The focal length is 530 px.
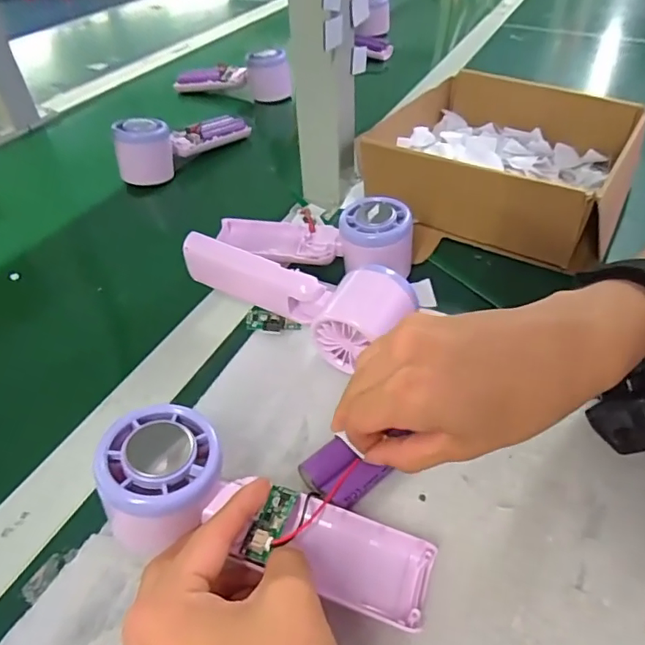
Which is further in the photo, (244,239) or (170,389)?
(244,239)

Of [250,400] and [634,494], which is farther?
[250,400]

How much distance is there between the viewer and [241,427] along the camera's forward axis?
0.33m

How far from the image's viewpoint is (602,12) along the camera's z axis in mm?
1180

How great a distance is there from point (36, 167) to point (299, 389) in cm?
58.8

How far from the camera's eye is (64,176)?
2.463 ft

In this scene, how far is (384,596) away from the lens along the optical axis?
0.25m

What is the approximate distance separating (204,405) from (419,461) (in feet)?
0.49

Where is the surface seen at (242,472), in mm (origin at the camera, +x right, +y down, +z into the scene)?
(-45, 86, 305)

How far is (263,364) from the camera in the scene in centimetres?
36.5

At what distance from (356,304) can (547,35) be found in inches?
33.97

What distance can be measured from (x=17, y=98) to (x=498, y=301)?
636mm

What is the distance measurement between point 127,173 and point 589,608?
540 mm

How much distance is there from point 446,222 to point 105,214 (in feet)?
1.19

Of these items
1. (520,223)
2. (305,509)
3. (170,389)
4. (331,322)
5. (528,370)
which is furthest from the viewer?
(520,223)

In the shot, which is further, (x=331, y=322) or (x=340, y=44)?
(x=340, y=44)

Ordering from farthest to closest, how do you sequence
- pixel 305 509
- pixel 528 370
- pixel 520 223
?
pixel 520 223 > pixel 305 509 > pixel 528 370

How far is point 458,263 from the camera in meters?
0.45

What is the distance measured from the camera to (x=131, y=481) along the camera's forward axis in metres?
0.24

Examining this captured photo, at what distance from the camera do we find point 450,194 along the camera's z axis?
449 millimetres

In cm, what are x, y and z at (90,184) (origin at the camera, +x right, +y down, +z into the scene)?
(-32.7, -19.5, 77.0)

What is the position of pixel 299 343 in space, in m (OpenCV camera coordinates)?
(-0.016, 0.015, 0.373)

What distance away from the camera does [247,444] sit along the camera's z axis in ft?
1.05
